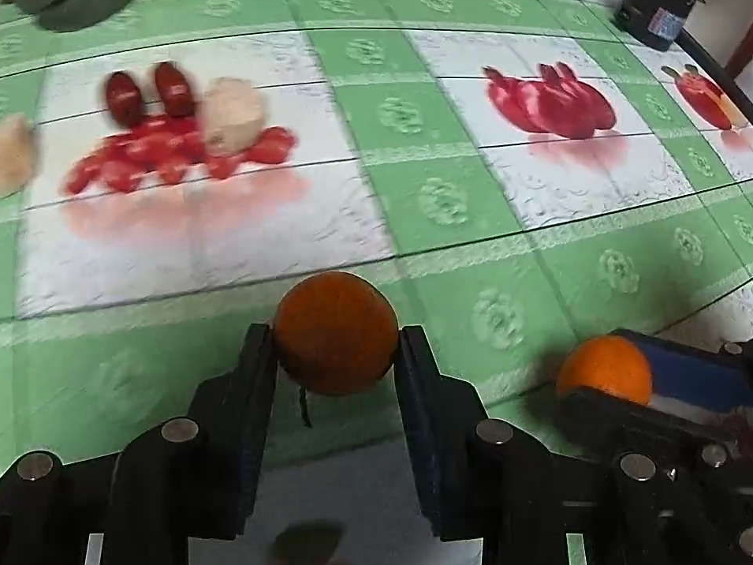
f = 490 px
Looking at a transparency of this image from the side where it reads correctly, is the pale rough fruit seen at (231, 110) to the left or right?
Answer:
Left.
Someone says the pale rough fruit seen at (231, 110) is farther from the camera than the orange seen at (608, 364). Are they right?
Answer:
Yes.
Would a person facing the camera see the round brown fruit seen at (337, 331) to the right of the orange seen at (608, 364)?
Answer:
Yes.
Which half of the photo could you skip when looking for the orange seen at (608, 364), right or left?
Answer:
Left.
To push the pale rough fruit seen at (231, 110) out of the shot without it ever being centred, should the camera turn left or right?
Answer:
Right.
Considering only the pale rough fruit seen at (231, 110) and the orange seen at (608, 364), is the pale rough fruit seen at (231, 110) in the background or the foreground?
Answer:
The background.
